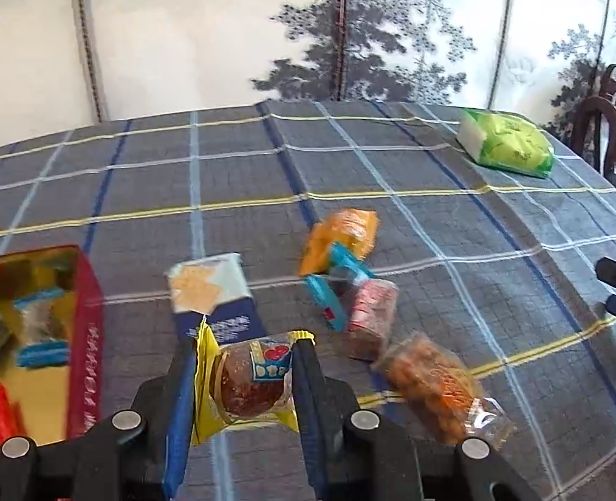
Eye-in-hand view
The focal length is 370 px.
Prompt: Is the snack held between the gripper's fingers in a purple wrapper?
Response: No, the snack in the gripper has a clear and yellow wrapper.

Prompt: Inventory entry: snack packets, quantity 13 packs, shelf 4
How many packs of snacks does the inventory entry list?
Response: The entry lists 13 packs.

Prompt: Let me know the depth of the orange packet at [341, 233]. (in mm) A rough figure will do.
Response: 288

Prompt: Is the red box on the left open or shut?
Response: The red box is open, with items visible inside it.

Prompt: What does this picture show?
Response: A gripper holds a wrapped round snack above a checked cloth with several other packets and a red box on it.

